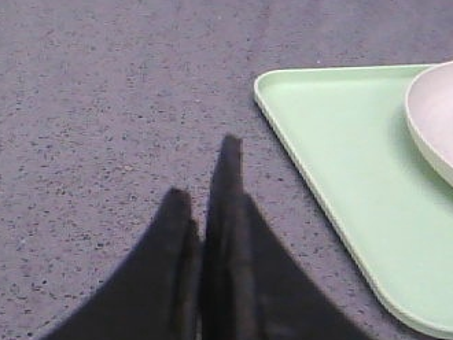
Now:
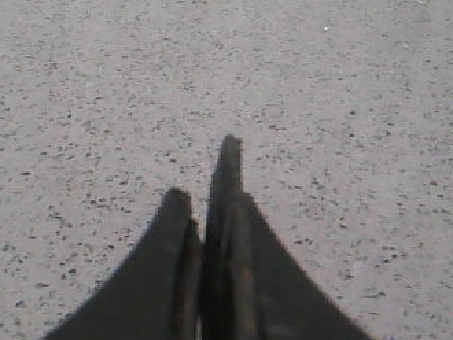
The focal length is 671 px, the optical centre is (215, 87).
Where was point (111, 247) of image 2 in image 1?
out of view
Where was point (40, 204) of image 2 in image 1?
out of view
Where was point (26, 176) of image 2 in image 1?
out of view
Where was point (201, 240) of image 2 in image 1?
on the gripper
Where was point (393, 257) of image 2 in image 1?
out of view
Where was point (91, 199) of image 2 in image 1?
out of view
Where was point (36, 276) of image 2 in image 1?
out of view
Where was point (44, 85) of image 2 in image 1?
out of view
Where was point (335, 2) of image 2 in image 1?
[38, 187]
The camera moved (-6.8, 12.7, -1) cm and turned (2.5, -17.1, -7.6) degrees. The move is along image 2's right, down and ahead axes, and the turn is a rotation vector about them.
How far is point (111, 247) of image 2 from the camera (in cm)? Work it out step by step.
Same point in image 1: out of view, so can't triangulate
Depth: about 21.7 cm
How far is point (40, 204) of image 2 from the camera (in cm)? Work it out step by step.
Same point in image 1: out of view, so can't triangulate
Depth: about 23.2 cm
